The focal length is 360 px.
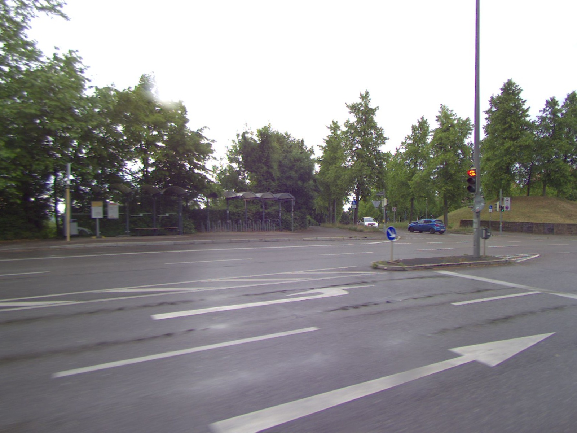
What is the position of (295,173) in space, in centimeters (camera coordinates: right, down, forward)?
(52, -341, 2946)

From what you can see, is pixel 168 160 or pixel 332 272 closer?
pixel 332 272

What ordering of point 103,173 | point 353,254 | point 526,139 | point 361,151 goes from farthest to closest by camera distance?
point 526,139, point 361,151, point 103,173, point 353,254

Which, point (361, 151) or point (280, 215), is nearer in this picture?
point (280, 215)

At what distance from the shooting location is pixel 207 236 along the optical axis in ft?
60.3

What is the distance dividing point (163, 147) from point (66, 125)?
16.2ft

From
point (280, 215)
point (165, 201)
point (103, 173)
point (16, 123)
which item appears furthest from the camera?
point (280, 215)

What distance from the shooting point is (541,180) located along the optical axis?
4863 centimetres

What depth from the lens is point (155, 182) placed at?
71.0 ft

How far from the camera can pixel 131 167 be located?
2111 cm

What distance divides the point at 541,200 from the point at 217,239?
45.6 m

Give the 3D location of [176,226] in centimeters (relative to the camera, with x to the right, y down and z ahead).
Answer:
(-699, 58, 2185)

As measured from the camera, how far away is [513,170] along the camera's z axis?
189 feet

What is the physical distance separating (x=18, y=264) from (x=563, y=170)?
183 feet

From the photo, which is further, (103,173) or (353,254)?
(103,173)

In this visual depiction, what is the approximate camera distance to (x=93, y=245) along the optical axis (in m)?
14.9

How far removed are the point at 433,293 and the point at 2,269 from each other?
1012 centimetres

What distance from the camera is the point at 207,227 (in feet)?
80.8

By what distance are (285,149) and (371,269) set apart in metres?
24.1

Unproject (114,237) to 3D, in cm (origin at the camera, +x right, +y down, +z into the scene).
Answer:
(-842, 97, 1682)

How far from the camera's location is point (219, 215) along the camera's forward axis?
83.9 feet

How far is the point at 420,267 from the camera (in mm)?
10369

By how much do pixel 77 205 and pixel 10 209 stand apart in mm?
3159
